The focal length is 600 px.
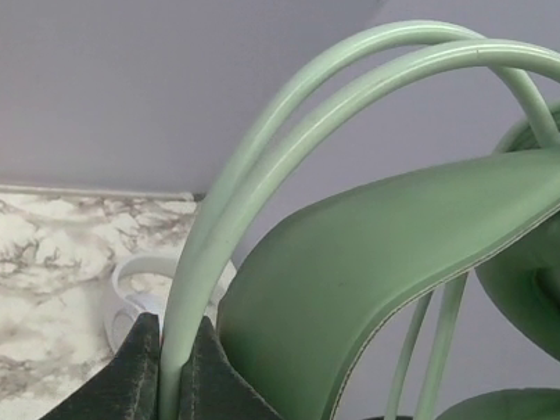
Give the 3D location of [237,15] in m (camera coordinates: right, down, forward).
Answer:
(-0.050, -0.219, 0.693)

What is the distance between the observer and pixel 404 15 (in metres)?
0.79

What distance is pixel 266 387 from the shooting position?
0.12 m

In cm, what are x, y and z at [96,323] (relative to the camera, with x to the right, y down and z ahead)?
(-21.2, 13.1, 66.8)

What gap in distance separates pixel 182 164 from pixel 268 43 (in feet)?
0.73

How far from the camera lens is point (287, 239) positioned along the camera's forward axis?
141 millimetres

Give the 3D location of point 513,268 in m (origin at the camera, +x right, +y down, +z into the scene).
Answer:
(0.084, 0.022, 0.228)

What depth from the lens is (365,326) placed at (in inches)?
4.71

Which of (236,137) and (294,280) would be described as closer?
(294,280)

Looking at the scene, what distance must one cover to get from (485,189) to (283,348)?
0.199 feet

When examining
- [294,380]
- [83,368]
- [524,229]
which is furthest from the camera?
[83,368]

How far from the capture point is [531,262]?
0.22 metres

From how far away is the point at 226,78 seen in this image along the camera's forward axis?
77.1 centimetres

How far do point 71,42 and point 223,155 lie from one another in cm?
35.3

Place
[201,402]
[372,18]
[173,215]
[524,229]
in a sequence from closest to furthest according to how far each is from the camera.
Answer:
[201,402] → [524,229] → [372,18] → [173,215]

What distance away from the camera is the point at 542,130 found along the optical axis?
17.5cm

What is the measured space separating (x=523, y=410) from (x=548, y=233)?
0.254ft

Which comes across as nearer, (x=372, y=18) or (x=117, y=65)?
(x=117, y=65)

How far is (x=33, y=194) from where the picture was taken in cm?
72.9

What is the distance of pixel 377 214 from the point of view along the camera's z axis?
139 millimetres

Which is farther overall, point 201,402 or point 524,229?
point 524,229

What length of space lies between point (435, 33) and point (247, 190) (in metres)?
0.06

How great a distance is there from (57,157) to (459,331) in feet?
1.74
